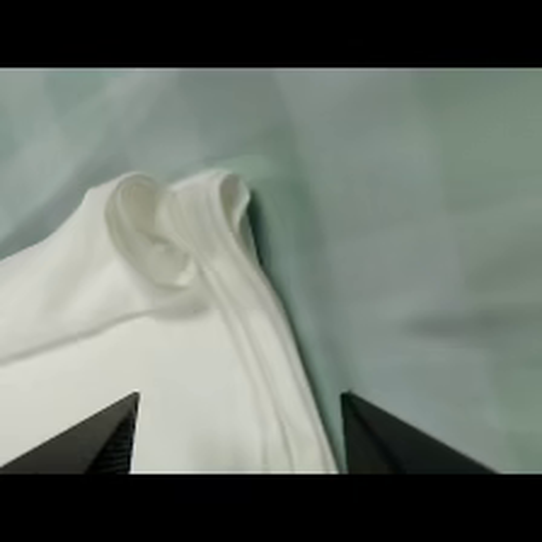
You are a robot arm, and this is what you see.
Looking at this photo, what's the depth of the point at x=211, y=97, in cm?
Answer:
18.8 cm
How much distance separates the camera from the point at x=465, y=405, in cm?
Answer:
16.4 cm
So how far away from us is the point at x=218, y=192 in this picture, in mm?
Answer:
190 mm
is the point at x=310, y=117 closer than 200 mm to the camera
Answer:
yes
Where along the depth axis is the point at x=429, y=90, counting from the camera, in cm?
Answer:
14.4 cm
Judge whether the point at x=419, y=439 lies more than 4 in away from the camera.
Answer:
yes
